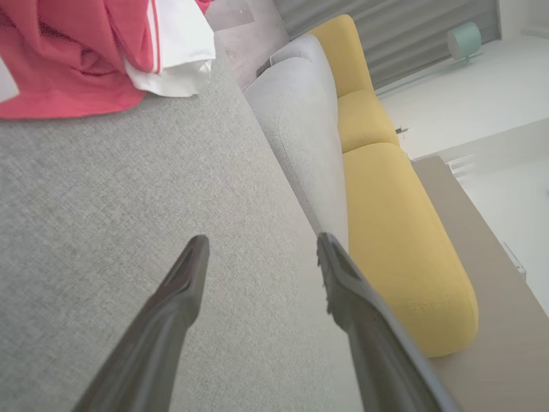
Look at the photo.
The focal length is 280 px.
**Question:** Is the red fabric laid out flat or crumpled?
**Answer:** The red fabric is crumpled.

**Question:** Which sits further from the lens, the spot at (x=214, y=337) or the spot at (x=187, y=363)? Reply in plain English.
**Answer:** Seen from the camera, of the spot at (x=187, y=363) and the spot at (x=214, y=337) the further one is the spot at (x=214, y=337).

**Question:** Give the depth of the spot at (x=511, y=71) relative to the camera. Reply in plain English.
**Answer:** Measured from the camera, the spot at (x=511, y=71) is 2.35 m away.

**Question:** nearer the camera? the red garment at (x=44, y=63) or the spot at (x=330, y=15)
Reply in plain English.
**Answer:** Checking the red garment at (x=44, y=63) against the spot at (x=330, y=15), the one with less depth is the red garment at (x=44, y=63).

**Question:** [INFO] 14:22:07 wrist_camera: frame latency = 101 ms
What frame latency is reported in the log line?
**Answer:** The reported frame latency is 101 ms.

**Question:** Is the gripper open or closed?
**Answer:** The gripper is open.

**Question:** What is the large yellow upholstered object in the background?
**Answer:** A yellow sofa

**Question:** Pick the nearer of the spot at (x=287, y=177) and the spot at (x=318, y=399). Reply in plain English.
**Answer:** Looking at the spot at (x=287, y=177) and the spot at (x=318, y=399), the camera sits closer to the spot at (x=318, y=399).

